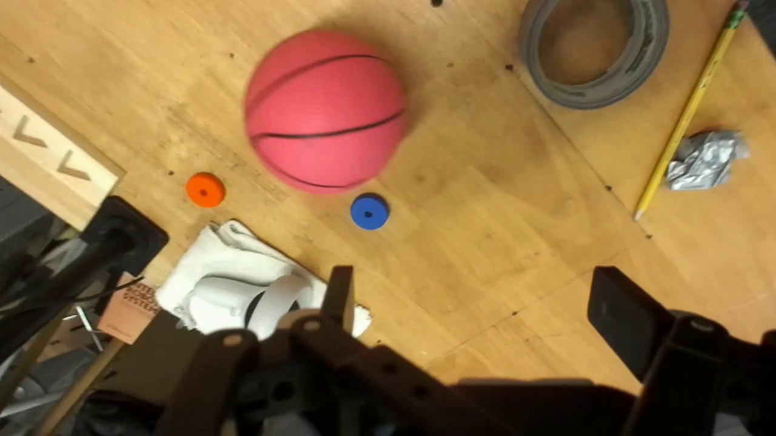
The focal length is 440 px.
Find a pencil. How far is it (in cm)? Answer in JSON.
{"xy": [685, 118], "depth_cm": 34.9}
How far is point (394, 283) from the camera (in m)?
0.485
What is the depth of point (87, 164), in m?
0.449
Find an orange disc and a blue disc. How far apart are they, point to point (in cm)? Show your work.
Orange disc: at (205, 190), depth ≈ 45.4 cm
Blue disc: at (370, 211), depth ≈ 43.2 cm
Difference across the image ≈ 17.0 cm
Depth difference = 45.4 - 43.2 = 2.2 cm
Total distance = √(difference across the image² + depth difference²) = √(17.0² + 2.2²) = 17.1 cm
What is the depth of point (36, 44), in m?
0.401
